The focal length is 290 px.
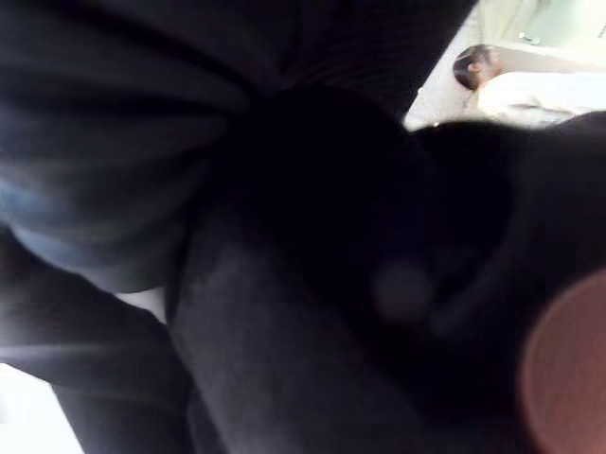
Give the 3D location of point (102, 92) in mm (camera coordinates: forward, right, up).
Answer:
(40, -27, 21)

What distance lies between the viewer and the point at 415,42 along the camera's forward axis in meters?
0.081

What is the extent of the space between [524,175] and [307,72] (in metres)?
0.050

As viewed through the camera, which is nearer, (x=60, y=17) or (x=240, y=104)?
(x=60, y=17)

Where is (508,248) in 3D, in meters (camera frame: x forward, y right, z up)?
(0.048, 0.036, -0.002)

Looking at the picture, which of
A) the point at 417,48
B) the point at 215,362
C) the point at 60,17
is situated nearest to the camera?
the point at 60,17

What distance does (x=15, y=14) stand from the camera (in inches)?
1.76

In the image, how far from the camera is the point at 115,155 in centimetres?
4.6

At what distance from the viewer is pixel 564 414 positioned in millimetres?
41

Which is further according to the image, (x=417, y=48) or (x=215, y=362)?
(x=417, y=48)

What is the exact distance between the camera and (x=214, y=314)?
0.184 ft

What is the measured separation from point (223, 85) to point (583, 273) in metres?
0.066

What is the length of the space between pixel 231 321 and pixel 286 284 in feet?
0.047

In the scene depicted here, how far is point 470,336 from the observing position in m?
0.044

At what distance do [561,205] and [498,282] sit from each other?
0.018 meters

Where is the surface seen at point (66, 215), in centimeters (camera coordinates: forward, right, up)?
(5.0, -4.0, 0.4)

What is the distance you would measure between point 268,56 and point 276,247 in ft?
0.116

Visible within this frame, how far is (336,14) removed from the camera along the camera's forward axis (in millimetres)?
67

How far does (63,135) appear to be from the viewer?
1.61 inches

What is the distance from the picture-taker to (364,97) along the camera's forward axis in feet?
0.209

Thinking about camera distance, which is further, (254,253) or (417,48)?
(417,48)

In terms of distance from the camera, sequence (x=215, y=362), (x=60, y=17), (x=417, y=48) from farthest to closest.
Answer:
(x=417, y=48)
(x=215, y=362)
(x=60, y=17)
